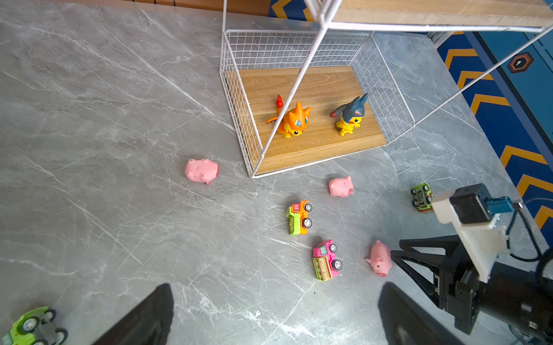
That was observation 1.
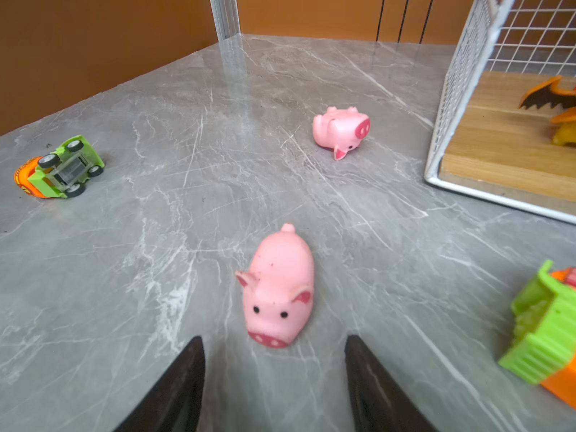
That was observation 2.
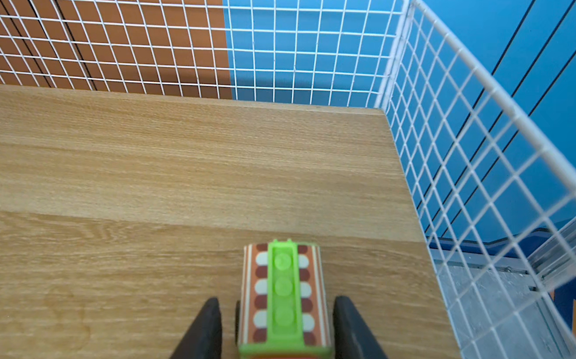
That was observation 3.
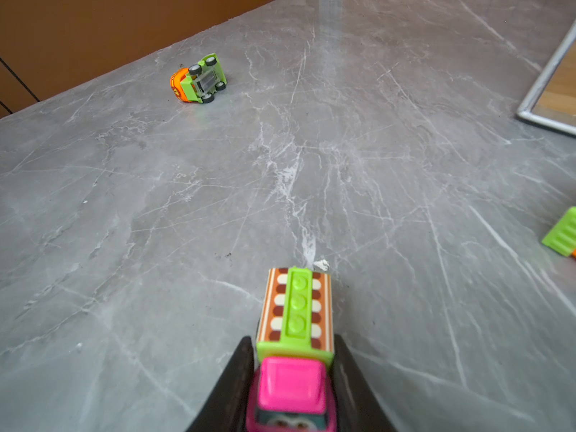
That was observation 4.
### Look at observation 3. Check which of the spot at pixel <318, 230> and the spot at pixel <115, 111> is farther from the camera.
Looks like the spot at pixel <115, 111>.

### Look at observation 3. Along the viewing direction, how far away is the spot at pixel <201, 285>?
12.0cm or so.

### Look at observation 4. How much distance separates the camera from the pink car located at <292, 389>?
Around 7.2cm.

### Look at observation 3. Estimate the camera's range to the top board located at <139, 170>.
Maybe 15.5cm.

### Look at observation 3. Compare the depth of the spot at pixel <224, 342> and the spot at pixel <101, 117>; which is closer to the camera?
The spot at pixel <224, 342> is nearer the lens.

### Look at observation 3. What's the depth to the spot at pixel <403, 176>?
The spot at pixel <403, 176> sits about 16.4cm away.

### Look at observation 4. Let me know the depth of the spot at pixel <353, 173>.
It's roughly 16.5cm from the lens.

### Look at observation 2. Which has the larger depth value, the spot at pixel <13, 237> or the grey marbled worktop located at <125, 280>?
It would be the spot at pixel <13, 237>.

